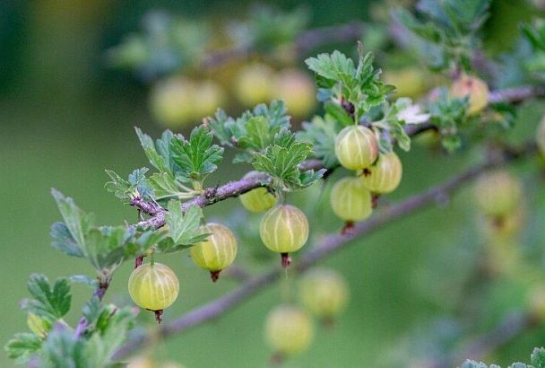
1. Distance from the green leaf at (250, 128) to the gooseberry at (284, 230), in meters?
0.029 m
2. Tell me how wide the gooseberry at (284, 230) is. (Unit: meters)
0.016 m
3. Compare the depth of the blurred branch in background at (324, 250) and the green leaf at (250, 128); which is closer to the camera?
the green leaf
